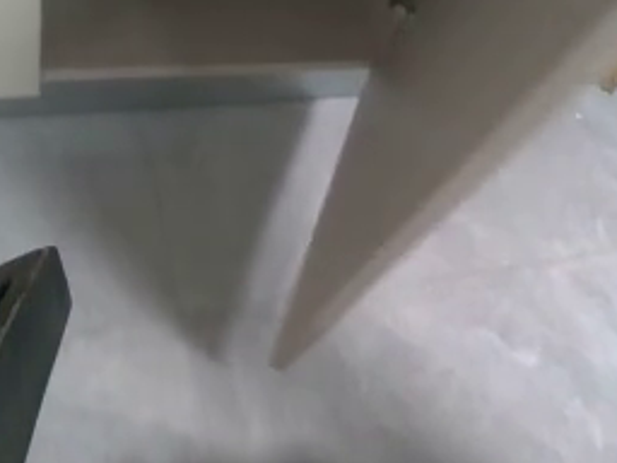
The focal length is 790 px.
1. In this picture, how far from the camera is the point at x=309, y=37? No need to be exact.
Approximately 916 mm.
2. In this picture, how far from the camera is the point at x=153, y=165? No need to be exact.
Approximately 934 mm.
3. In this picture, how far from the camera is the point at x=100, y=254? No need to be exact.
Approximately 868 mm.
